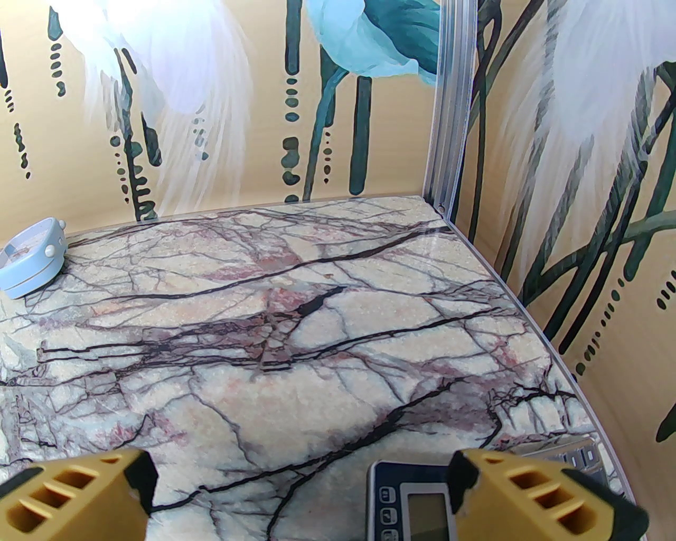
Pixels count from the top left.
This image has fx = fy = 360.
The small pale-blue clock located at <31, 258> lies at roughly 10.5 inches from the camera.
The depth of point <405, 86> is 15.3 inches.
As the crow flies, the small pale-blue clock located at <31, 258> to the grey calculator located at <423, 502> is 14.6 inches.
From the lens, the grey calculator located at <423, 502> is about 4.9 inches away.
The camera's distance to point <356, 292> is greater than its distance to point <93, 408> by 3.8 inches.
Between point <118, 70> and point <39, 272>, the distance is 9.5 inches.
In terms of distance to the camera, between point <118, 70> and point <335, 460> the larger belongs to point <118, 70>.
